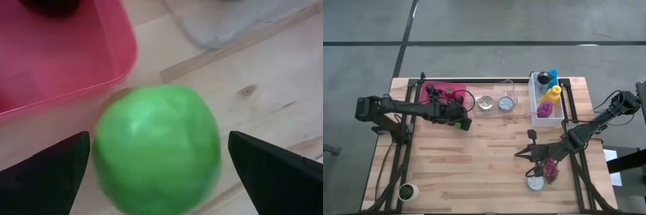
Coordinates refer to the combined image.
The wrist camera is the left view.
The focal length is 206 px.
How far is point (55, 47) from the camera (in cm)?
16.7
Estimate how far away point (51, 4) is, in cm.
14.3
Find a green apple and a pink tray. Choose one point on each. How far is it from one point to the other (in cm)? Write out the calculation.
Green apple: pixel (155, 148), depth ≈ 10.0 cm
Pink tray: pixel (32, 62), depth ≈ 16.4 cm
Offset across the image ≈ 10.9 cm
Depth offset = 16.4 - 10.0 = 6.4 cm
Total distance = √(offset across the image² + depth offset²) = √(10.9² + 6.4²) = 12.6 cm
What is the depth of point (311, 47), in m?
0.195
